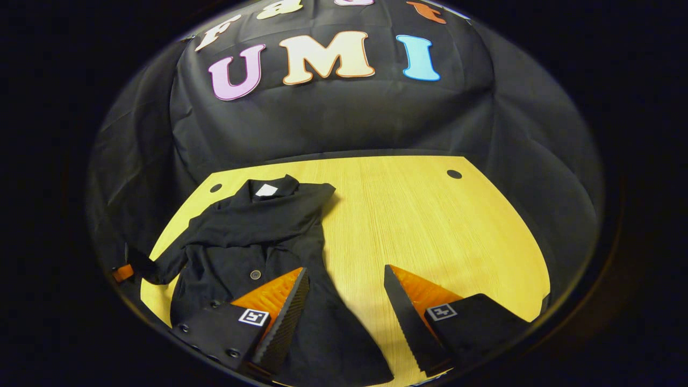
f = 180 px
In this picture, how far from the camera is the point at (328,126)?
The depth of the point at (328,126) is 62.6 centimetres.
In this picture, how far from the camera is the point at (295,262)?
The depth of the point at (295,262) is 28.3 centimetres.
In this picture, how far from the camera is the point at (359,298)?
The depth of the point at (359,298) is 23.8 centimetres.
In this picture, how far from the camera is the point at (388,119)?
The depth of the point at (388,119) is 59.9 centimetres.
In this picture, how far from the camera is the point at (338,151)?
The depth of the point at (338,151) is 70.7 centimetres.
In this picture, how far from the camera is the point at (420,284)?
The depth of the point at (420,284) is 10.4 centimetres.
